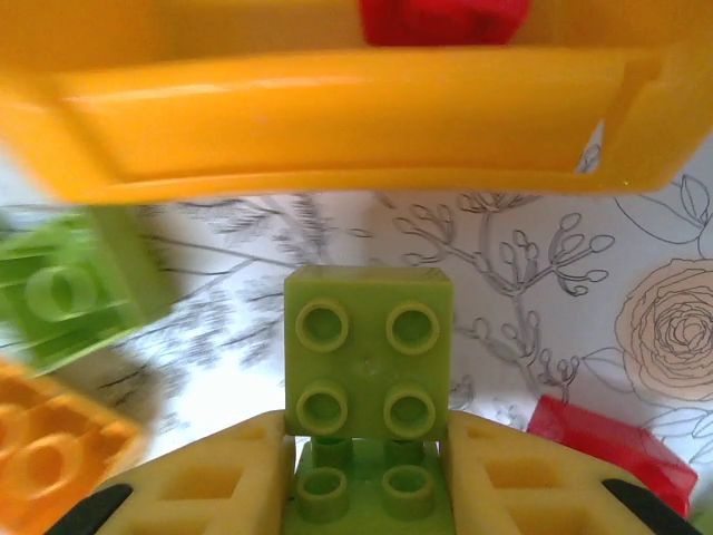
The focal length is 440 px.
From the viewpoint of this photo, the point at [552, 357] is 11.6 centimetres away.
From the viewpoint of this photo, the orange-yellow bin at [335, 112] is 7.3 centimetres away.
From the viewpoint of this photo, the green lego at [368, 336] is 8.3 centimetres away.
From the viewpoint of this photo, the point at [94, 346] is 10.2 centimetres away.
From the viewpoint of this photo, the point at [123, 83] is 7.0 centimetres away.
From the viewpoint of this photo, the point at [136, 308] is 10.3 centimetres away.
